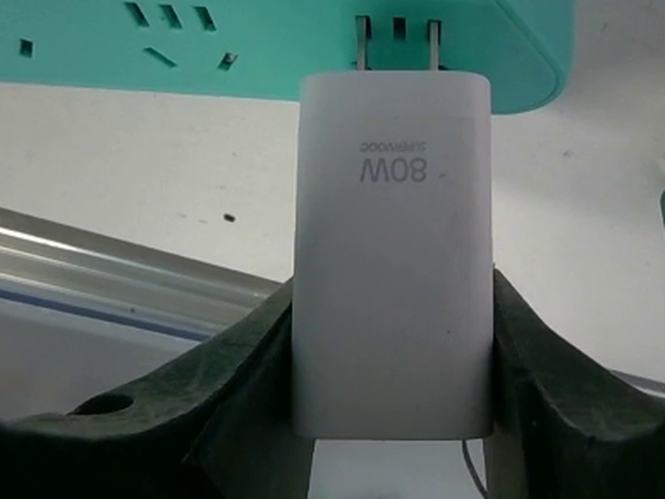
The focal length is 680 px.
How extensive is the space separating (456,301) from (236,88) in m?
0.073

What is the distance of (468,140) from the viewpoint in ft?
0.333

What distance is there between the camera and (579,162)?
19.7 cm

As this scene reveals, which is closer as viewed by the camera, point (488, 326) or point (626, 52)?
point (488, 326)

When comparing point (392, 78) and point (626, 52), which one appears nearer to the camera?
point (392, 78)

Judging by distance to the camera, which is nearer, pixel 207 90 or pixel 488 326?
pixel 488 326

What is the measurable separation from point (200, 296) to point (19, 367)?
0.182 m

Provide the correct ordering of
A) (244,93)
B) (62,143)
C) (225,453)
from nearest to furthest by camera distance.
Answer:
(225,453), (244,93), (62,143)

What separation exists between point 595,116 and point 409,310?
0.109 metres

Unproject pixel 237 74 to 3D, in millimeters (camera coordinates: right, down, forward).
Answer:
(-19, -36, 140)

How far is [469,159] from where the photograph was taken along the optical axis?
10.1 cm

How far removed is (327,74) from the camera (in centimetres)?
10.5

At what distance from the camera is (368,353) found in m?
0.102

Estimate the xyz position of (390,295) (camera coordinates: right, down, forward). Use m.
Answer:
(0.009, 0.007, 0.102)

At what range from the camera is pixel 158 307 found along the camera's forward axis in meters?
0.336

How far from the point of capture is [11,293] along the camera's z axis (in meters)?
0.341

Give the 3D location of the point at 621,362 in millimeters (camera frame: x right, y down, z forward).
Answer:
(147, 58, 333)

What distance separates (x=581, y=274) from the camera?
0.257 m

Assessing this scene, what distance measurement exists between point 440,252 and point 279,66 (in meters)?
0.056

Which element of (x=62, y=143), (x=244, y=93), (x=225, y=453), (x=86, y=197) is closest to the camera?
(x=225, y=453)

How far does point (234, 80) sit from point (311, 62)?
20 millimetres

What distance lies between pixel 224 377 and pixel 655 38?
0.129m

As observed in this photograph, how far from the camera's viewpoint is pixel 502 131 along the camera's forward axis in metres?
0.190
